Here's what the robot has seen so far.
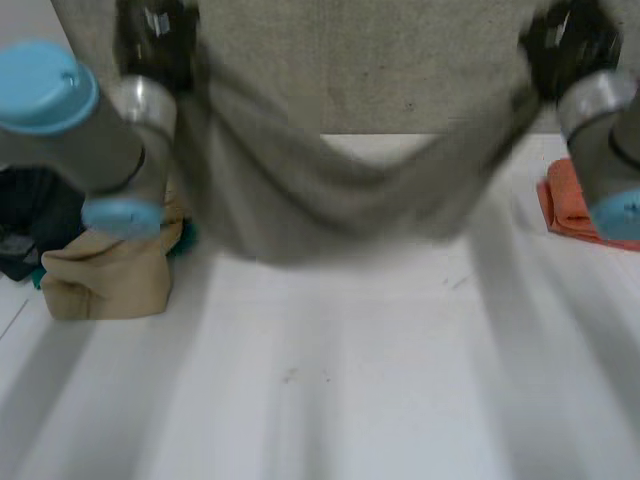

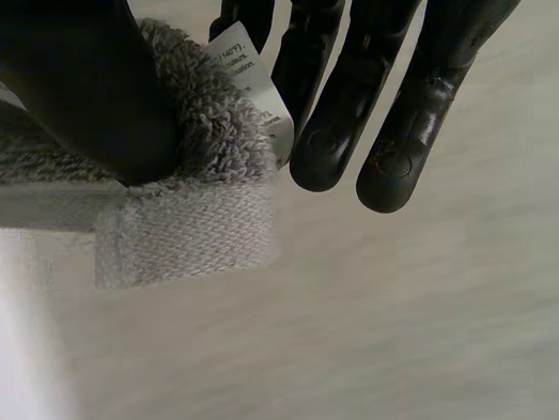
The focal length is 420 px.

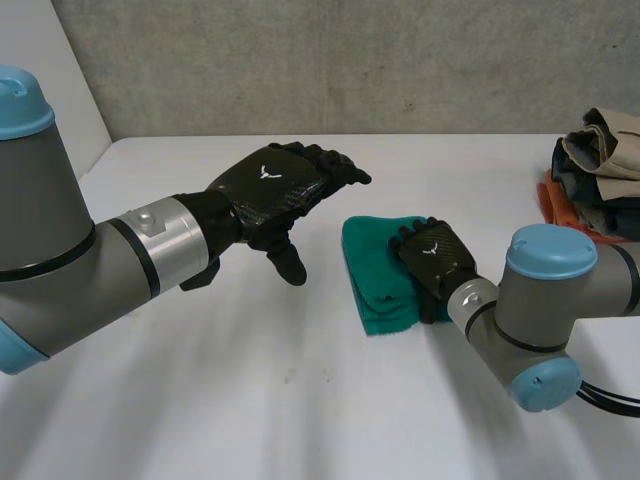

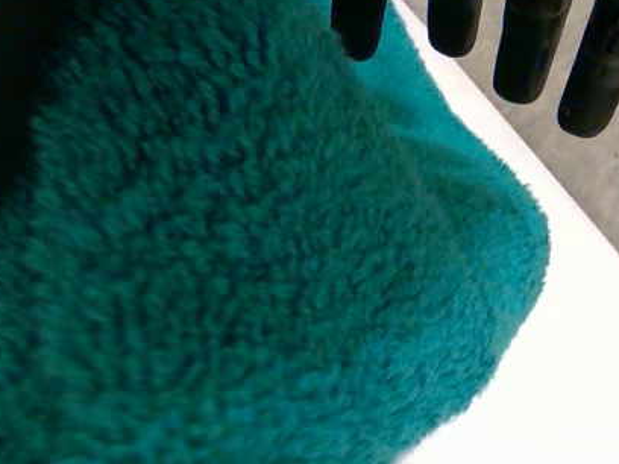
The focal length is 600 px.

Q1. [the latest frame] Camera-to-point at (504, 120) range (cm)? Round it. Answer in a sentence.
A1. The picture puts the point at (504, 120) at a depth of 61 centimeters.

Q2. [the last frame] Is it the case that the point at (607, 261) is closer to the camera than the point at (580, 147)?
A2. yes

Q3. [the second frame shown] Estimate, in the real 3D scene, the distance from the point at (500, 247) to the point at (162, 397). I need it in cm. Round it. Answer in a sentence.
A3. The point at (500, 247) and the point at (162, 397) are 50 centimeters apart.

